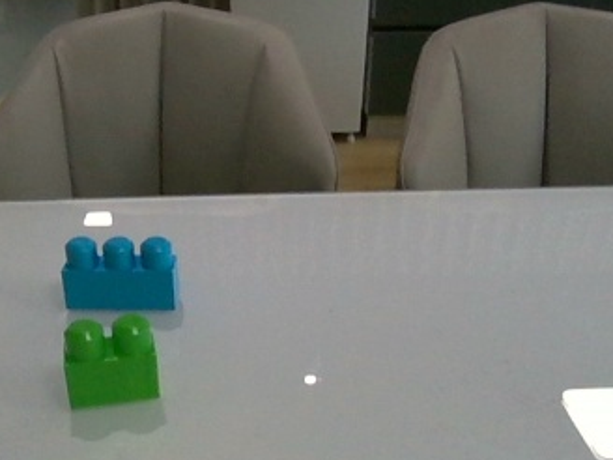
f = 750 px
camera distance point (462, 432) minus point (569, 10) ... -63.1 cm
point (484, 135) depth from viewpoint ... 107.0 cm
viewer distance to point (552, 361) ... 58.6 cm
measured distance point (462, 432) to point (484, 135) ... 64.1 cm
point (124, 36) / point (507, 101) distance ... 53.6 cm
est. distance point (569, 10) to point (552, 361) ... 70.6 cm
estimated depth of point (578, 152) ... 109.3 cm
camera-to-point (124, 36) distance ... 104.7 cm
